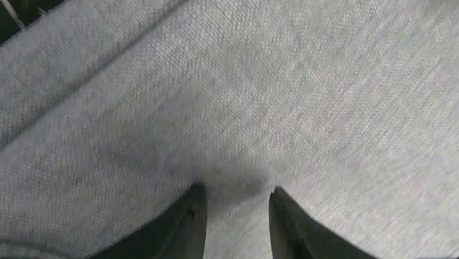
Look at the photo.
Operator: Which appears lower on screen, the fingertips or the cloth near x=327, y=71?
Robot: The fingertips
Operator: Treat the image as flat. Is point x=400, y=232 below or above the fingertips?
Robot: Below
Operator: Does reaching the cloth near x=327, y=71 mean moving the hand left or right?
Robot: right
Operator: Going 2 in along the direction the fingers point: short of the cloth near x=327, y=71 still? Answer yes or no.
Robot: No
